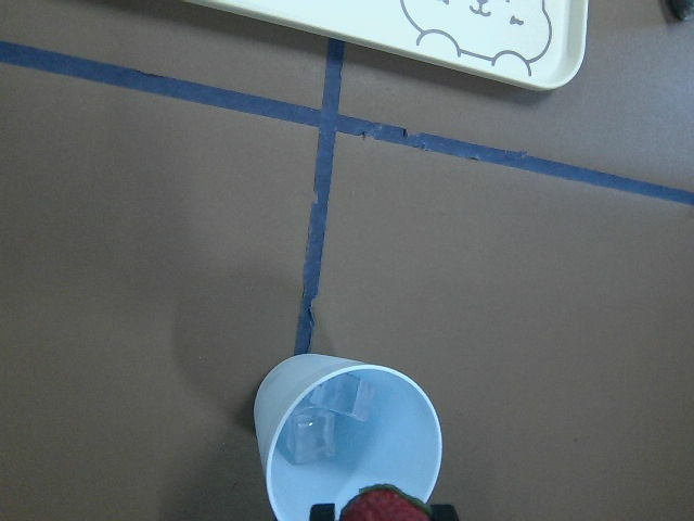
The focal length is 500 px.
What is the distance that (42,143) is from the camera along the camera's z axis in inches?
9.29

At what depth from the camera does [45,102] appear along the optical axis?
236 millimetres

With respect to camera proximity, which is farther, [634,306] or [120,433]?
[634,306]

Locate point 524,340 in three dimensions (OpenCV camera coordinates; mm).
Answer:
(117, 51, 334)

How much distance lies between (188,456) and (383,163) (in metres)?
0.193

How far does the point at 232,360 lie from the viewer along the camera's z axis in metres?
0.268

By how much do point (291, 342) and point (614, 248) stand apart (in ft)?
0.796

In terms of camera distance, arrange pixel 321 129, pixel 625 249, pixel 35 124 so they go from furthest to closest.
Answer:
pixel 625 249 > pixel 321 129 > pixel 35 124

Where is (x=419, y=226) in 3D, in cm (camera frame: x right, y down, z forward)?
(4.3, -2.3, 30.5)

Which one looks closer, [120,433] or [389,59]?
[120,433]

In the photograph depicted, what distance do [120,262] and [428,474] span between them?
176mm

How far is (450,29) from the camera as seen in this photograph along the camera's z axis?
12.16 inches

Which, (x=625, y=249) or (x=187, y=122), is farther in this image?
(x=625, y=249)

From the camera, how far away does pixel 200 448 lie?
0.860 feet

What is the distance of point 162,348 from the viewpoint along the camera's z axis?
256mm

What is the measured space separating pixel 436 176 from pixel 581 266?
5.05 inches

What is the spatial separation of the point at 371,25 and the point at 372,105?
4.5 centimetres

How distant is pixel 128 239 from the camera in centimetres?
24.9

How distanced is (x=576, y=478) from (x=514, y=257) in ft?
0.534

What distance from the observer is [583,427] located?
1.157ft

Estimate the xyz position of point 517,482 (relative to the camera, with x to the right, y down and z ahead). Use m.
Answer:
(0.113, 0.145, 0.333)

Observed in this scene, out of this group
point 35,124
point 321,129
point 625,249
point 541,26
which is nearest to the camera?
point 35,124

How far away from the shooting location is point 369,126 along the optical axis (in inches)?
11.54
